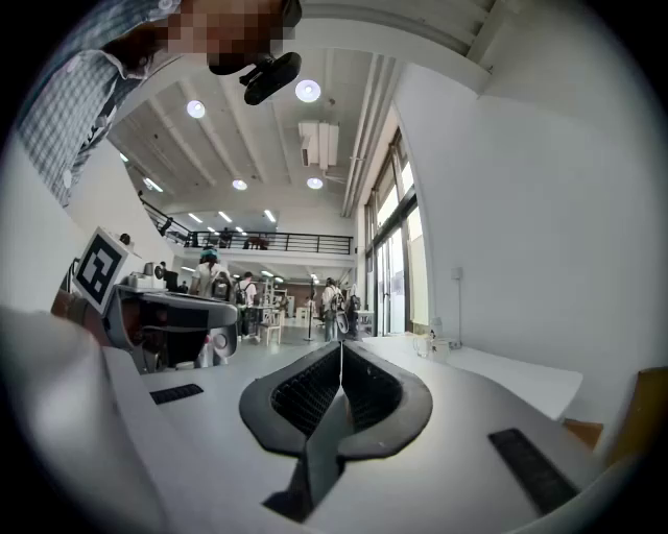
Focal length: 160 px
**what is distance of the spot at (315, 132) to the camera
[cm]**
342 centimetres.

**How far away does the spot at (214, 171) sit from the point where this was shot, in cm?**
449 centimetres.

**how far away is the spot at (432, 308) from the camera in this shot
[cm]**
128 centimetres.

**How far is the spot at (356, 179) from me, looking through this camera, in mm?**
4568 millimetres.

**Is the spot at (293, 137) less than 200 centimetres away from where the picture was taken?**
No.

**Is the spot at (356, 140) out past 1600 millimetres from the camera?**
Yes.

